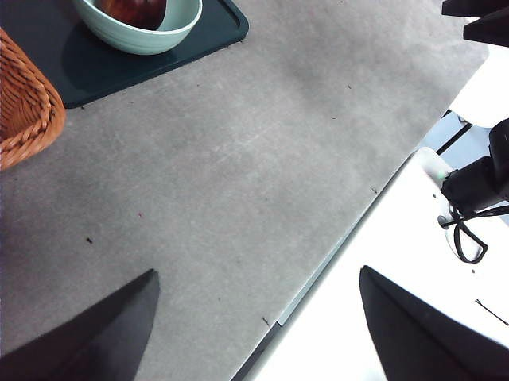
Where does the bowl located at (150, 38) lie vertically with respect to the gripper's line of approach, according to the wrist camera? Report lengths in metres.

up 0.085 m

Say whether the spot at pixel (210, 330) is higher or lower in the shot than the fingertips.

lower

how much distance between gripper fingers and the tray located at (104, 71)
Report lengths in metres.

0.300 m

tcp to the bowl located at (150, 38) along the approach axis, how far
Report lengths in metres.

0.245 m

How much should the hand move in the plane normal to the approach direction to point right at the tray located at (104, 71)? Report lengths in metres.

left 0.148 m, up 0.057 m

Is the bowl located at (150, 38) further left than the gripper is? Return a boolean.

true

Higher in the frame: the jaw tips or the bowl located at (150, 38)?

the bowl located at (150, 38)

